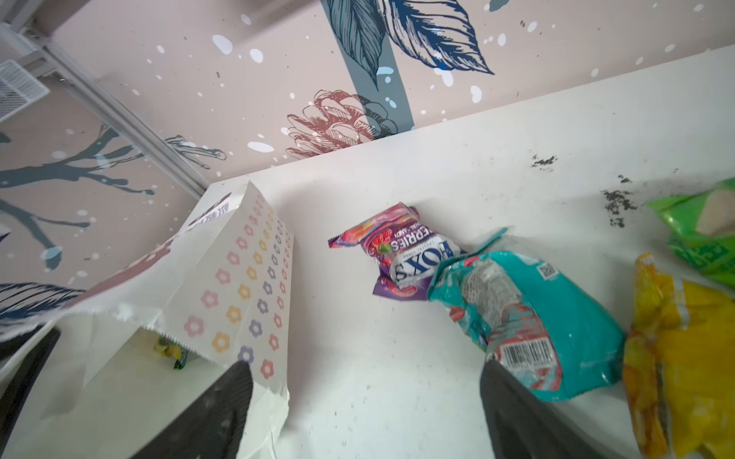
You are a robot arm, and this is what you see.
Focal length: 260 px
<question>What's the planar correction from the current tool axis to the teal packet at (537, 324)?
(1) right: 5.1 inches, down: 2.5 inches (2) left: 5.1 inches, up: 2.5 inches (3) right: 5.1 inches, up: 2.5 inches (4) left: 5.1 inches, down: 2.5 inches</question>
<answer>1</answer>
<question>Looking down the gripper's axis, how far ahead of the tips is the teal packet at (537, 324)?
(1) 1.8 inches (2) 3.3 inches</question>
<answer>2</answer>
